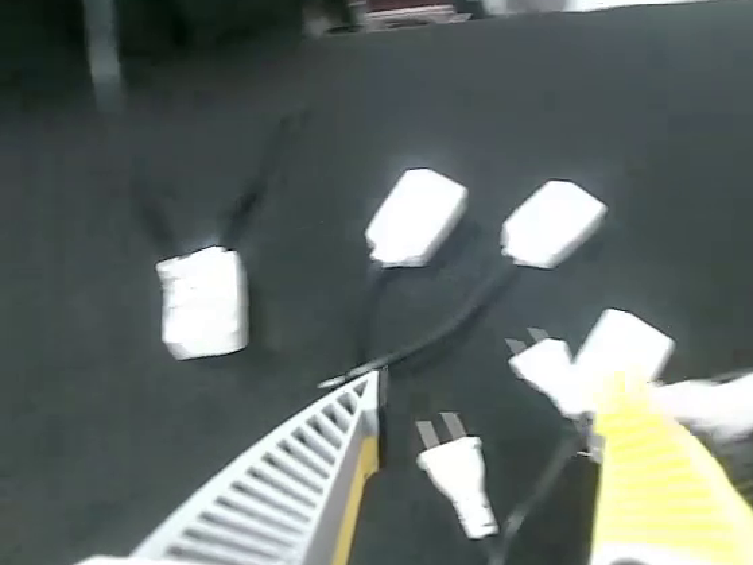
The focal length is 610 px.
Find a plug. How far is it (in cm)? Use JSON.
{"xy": [426, 202], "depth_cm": 32.0}
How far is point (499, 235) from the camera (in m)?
0.342
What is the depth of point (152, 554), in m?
0.077
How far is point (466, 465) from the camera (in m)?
0.258
